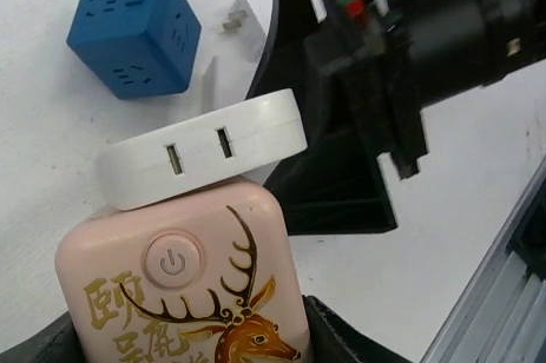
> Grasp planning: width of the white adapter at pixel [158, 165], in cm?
1.6cm
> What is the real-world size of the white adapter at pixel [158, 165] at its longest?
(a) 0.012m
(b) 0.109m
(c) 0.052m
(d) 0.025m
(c) 0.052m
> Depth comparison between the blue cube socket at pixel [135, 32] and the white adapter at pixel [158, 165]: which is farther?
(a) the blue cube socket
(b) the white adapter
(a) the blue cube socket
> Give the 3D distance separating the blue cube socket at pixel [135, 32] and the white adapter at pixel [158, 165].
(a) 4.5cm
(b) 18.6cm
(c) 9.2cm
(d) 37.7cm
(b) 18.6cm
